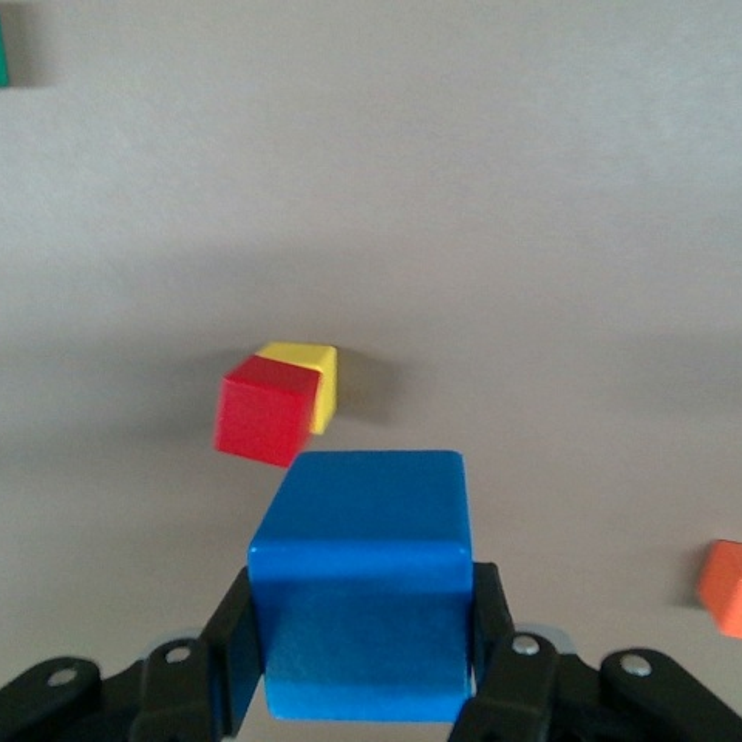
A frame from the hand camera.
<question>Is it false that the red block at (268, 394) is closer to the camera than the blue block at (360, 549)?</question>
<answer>yes</answer>
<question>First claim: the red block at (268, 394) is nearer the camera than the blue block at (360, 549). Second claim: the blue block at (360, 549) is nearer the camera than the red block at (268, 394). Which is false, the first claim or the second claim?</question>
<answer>the first claim</answer>
